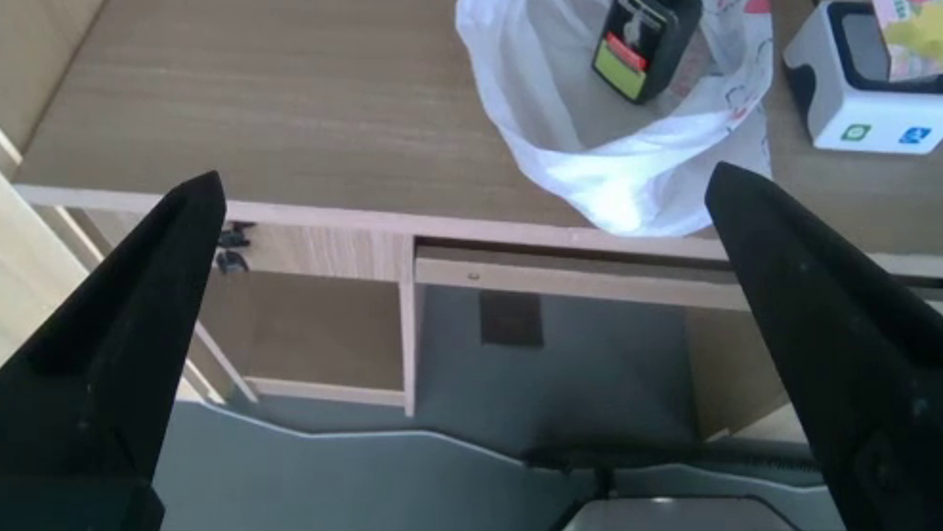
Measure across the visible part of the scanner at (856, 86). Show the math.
Real size ≈ 12.8 cm
Edge pixels: (797, 36), (931, 150)
Apparent size = √((931 − 797)² + (150 − 36)²) = 176 px
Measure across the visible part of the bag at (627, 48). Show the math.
Real size ≈ 21.4 cm
Edge pixels: (466, 48), (774, 48)
Apparent size = 774 − 466 = 308 px
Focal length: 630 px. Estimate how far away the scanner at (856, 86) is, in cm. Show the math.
Depth = focal length × real size ÷ apparent size = 630 × 12.8 ÷ 176 = 45.8 cm
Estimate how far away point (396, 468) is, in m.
1.010
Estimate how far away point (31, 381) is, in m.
0.078
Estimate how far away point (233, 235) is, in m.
0.495
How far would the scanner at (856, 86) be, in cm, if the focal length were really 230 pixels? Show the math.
Depth = focal length × real size ÷ apparent size = 230 × 12.8 ÷ 176 = 16.7 cm
